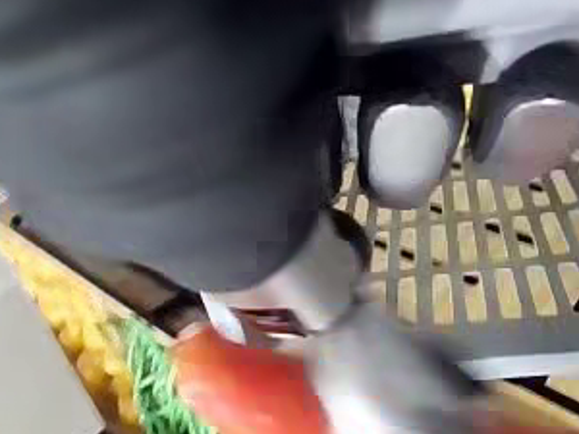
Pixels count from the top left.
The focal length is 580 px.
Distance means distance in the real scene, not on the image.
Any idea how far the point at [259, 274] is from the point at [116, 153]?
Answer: About 3.7 centimeters.
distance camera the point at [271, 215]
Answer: About 7.7 centimeters.
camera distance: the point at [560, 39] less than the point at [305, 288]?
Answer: Yep.
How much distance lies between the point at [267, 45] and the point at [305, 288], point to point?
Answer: About 5.2 centimeters.
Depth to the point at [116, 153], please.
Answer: About 6.2 centimeters.
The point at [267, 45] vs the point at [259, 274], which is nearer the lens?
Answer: The point at [267, 45].
